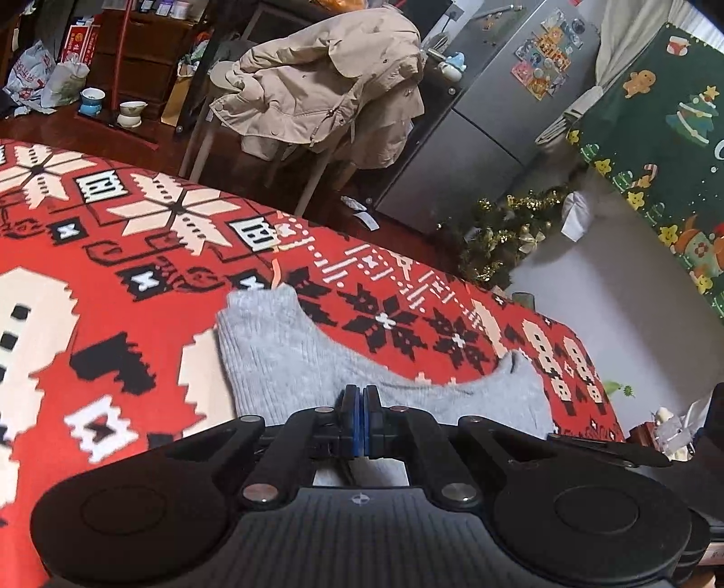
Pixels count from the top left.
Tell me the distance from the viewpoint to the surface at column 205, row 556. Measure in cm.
3.9 centimetres.
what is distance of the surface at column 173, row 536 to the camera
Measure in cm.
4.1 centimetres.
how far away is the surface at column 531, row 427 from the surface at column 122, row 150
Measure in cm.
142.1 centimetres.
